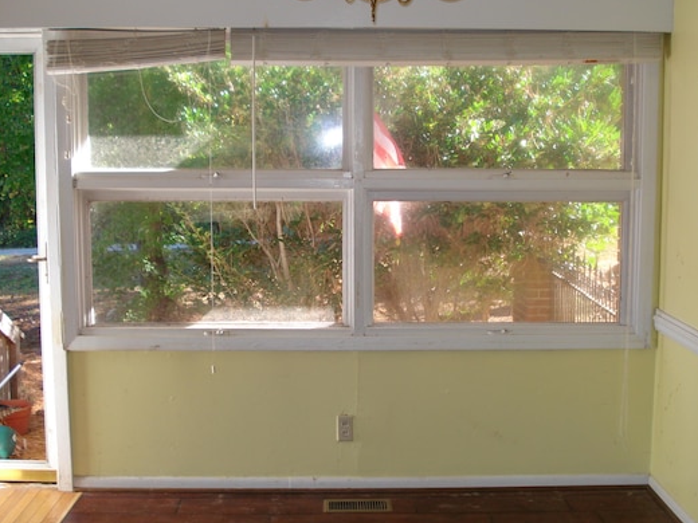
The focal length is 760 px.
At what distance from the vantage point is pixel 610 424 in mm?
3288

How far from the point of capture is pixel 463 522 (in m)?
3.03

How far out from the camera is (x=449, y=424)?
10.7ft

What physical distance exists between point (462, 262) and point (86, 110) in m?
1.71

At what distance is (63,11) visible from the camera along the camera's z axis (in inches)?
117

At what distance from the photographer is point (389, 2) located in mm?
2905

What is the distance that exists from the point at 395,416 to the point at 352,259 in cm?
70

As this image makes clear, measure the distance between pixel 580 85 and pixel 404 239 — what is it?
3.20ft

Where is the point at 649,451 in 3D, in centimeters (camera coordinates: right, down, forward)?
(130, 82, 330)

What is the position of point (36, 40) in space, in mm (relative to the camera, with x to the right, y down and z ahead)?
(-1312, -929, 3178)

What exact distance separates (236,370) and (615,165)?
1.84m

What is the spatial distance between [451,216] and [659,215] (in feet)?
2.85

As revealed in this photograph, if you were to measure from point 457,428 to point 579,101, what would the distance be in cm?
148

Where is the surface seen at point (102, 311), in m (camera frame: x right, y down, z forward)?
(-1.07, 0.22, 3.30)

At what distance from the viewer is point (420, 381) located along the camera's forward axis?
3255 mm

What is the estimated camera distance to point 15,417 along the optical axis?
142 inches

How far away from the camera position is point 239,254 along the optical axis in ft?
10.6

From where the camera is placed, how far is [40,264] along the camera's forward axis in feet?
10.8
